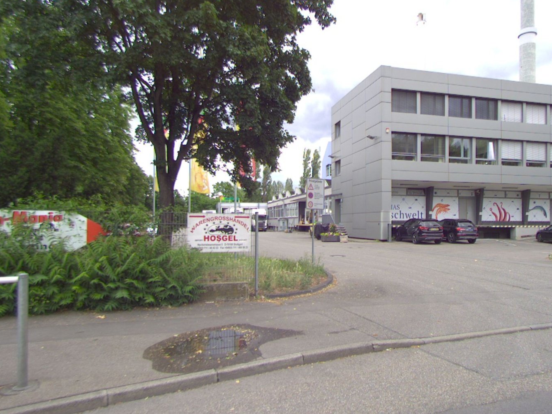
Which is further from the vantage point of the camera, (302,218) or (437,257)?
(302,218)

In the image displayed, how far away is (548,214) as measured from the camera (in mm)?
35498

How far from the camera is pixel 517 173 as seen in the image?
31.6 metres

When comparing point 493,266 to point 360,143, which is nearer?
point 493,266

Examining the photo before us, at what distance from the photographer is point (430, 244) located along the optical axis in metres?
25.8

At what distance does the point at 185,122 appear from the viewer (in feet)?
31.0

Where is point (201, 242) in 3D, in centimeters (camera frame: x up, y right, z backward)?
(-64, -137, -771)

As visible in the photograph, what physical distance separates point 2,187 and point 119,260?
239cm

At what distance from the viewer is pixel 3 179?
23.6 ft

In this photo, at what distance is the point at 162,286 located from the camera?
23.7 feet

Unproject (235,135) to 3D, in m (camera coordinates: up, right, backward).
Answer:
(1.59, -0.92, -9.53)

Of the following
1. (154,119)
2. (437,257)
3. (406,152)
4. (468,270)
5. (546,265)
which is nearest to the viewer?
(154,119)

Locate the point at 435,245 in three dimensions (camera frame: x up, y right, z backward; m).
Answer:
(-2.32, 9.99, -24.70)

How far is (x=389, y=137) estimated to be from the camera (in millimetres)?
29514

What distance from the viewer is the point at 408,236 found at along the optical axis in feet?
92.3

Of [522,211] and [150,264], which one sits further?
[522,211]

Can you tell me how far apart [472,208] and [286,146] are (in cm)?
3018

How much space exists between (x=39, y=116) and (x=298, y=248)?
18.3 meters

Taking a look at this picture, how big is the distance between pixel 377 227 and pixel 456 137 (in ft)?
33.0

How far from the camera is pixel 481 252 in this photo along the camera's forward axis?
1965 cm

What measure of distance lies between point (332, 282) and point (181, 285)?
181 inches

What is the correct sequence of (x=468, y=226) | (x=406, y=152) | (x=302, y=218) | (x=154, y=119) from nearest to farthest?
(x=154, y=119), (x=468, y=226), (x=406, y=152), (x=302, y=218)

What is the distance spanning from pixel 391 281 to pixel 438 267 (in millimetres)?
4269
